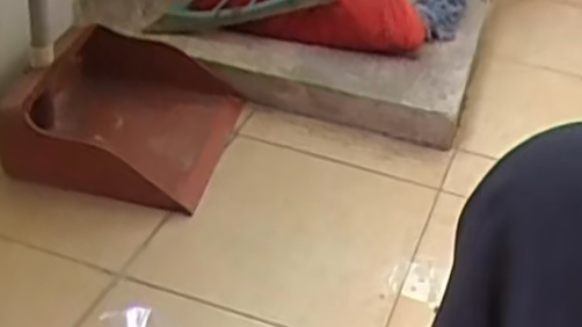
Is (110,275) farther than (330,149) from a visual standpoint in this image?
No

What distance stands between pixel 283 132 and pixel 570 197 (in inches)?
33.36

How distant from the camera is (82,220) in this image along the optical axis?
0.972 meters

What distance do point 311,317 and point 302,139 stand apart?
35.3 cm

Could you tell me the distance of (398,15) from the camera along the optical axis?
1.244 meters

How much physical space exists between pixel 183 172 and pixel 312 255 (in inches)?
8.36

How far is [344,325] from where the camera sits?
2.826ft

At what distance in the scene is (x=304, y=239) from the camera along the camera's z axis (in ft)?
3.107

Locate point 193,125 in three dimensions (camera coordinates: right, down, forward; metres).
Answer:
(-0.135, -0.052, 1.134)

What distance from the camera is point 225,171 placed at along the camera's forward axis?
1.075m

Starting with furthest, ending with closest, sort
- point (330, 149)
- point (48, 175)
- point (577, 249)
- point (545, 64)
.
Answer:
point (545, 64), point (330, 149), point (48, 175), point (577, 249)

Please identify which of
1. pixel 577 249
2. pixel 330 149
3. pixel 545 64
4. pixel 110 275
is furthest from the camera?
pixel 545 64

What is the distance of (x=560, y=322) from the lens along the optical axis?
0.331 metres

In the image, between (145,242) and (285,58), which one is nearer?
(145,242)

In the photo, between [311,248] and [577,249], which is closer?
[577,249]

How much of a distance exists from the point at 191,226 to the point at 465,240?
0.655 meters

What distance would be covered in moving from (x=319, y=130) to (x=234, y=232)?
0.262m

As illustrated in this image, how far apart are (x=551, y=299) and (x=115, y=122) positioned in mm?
901

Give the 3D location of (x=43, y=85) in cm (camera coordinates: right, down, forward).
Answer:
(-30.8, -9.7, 103.8)

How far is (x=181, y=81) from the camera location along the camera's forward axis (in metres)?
1.227

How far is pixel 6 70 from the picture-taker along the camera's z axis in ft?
3.588

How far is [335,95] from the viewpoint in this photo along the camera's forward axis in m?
1.188

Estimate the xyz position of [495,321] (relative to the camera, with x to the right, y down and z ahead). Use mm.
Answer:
(90, 69, 344)
